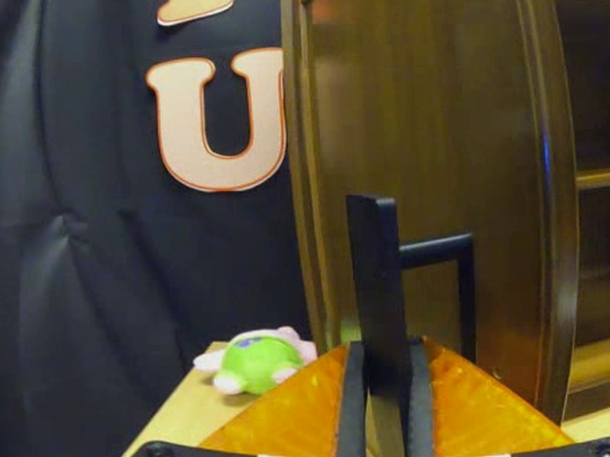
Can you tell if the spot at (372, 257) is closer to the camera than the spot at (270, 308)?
Yes.

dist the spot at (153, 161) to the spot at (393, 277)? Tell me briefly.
Best guess: 849 mm.

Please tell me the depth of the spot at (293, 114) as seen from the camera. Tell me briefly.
350 mm.

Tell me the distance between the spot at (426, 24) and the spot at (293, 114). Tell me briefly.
Approximately 209 mm.

